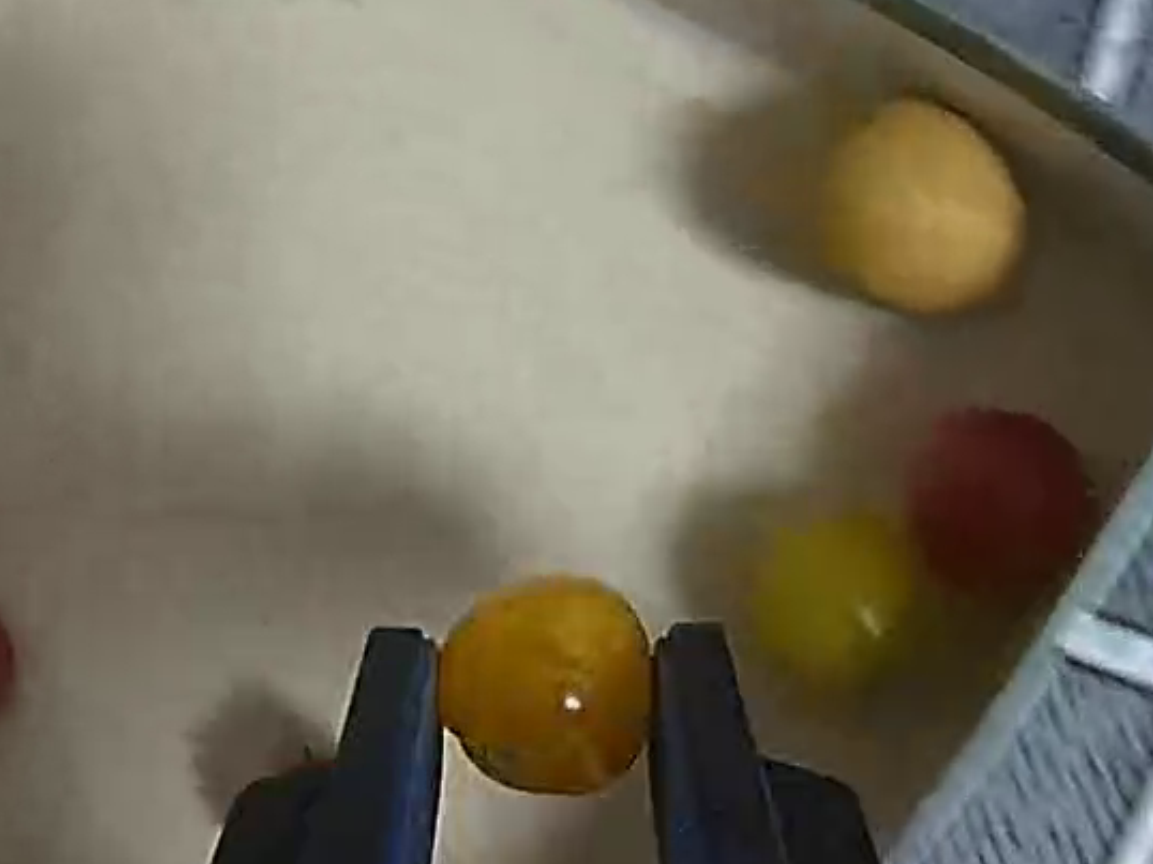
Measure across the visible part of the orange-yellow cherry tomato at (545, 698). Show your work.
Real size ~ 2.0 cm
Edges: (545, 577), (545, 796)
Size in pixels = 796 - 577 = 219 px
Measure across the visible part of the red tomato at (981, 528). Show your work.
Real size ~ 2.1 cm
Edges: (944, 586), (1049, 424)
Size in pixels = sqrt((1049 - 944)**2 + (586 - 424)**2) = 193 px
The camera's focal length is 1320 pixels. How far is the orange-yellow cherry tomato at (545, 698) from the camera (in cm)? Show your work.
Distance from the camera = focal length * real size / size in pixels = 1320 * 2.0 / 219 = 12.1 cm
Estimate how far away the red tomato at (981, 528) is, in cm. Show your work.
Distance from the camera = focal length * real size / size in pixels = 1320 * 2.1 / 193 = 14.4 cm
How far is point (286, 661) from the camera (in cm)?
17.8
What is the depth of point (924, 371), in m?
0.16
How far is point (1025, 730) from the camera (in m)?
0.15
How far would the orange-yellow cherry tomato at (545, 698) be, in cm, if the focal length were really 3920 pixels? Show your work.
Distance from the camera = focal length * real size / size in pixels = 3920 * 2.0 / 219 = 35.8 cm
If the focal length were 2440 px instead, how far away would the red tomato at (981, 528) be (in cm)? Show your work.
Distance from the camera = focal length * real size / size in pixels = 2440 * 2.1 / 193 = 26.5 cm
